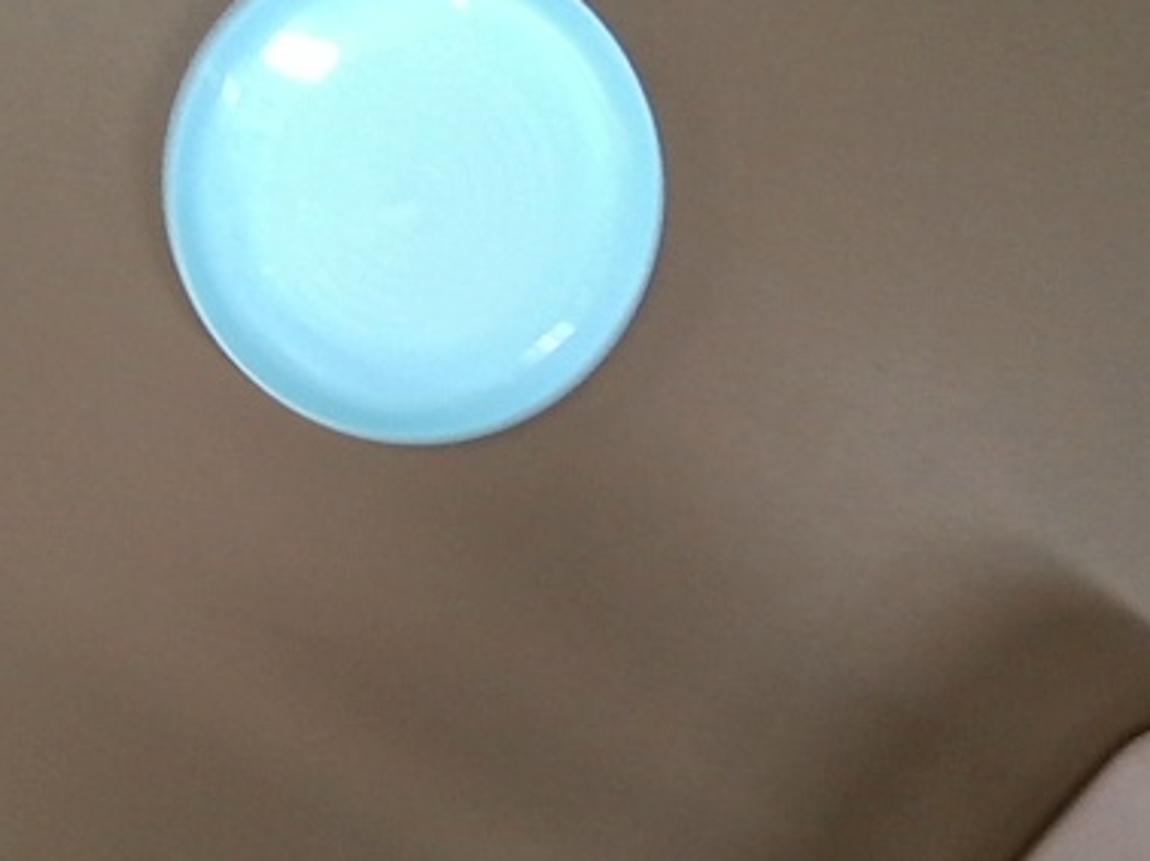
the light blue plate at (418, 177) width	0.188m
distance camera to the light blue plate at (418, 177)	0.452m
